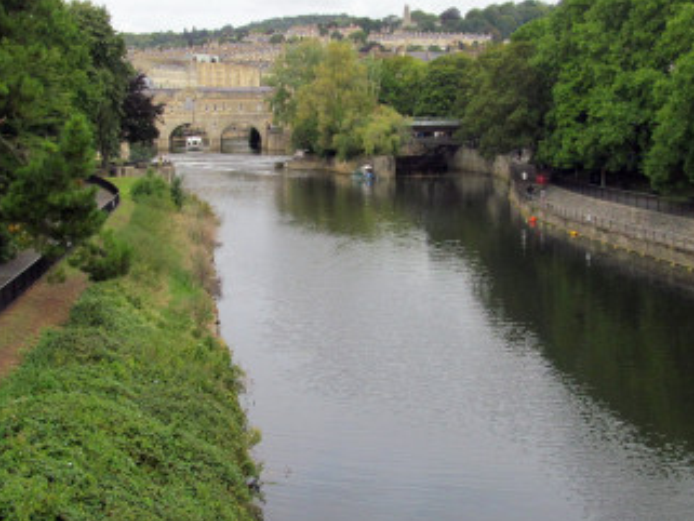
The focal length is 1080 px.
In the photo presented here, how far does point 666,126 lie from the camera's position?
144 ft

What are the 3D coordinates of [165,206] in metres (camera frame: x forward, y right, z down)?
(48.29, -8.21, -2.44)

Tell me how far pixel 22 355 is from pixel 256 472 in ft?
16.6

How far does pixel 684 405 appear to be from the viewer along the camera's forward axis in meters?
24.6

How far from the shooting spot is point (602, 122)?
177 ft

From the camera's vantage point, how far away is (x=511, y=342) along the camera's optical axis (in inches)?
1200

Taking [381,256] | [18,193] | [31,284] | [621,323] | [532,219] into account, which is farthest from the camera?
[532,219]

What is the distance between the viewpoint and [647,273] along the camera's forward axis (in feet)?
137

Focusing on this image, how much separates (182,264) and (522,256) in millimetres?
16706

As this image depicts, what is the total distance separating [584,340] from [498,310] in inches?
173

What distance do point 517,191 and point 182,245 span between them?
105 feet

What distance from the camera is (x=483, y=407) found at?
2441cm

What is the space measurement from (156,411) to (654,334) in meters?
18.3

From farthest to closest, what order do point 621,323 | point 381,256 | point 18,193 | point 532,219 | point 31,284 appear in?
point 532,219, point 381,256, point 621,323, point 31,284, point 18,193

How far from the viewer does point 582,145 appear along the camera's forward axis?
5476 cm

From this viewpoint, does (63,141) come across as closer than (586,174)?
Yes

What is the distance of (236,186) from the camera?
78.1 m

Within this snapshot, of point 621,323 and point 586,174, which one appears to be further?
point 586,174

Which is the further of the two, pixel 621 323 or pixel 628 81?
pixel 628 81

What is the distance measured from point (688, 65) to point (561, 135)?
56.2ft

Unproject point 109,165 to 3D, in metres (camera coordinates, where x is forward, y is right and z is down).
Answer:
(68.12, -15.20, -6.08)

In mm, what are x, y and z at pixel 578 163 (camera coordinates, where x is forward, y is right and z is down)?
(61602, 13144, -5551)

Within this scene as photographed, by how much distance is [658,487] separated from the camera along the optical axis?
64.7ft
